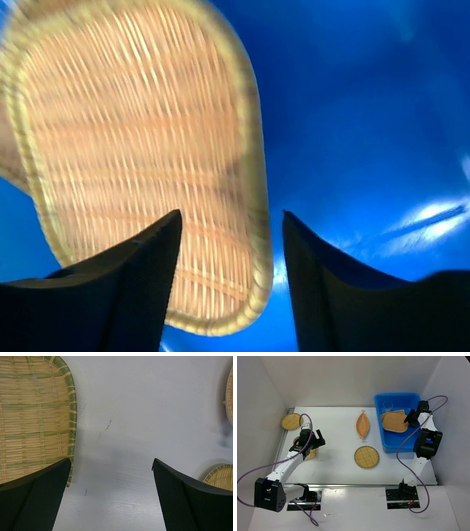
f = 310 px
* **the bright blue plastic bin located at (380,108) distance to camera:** 7.3 inches.
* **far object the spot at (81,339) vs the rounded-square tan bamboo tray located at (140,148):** The rounded-square tan bamboo tray located at (140,148).
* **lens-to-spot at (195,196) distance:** 7.4 inches.
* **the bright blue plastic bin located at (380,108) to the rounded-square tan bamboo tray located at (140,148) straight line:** 5.9 inches.
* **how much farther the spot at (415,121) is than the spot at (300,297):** 3.2 inches.
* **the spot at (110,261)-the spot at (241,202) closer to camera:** The spot at (110,261).
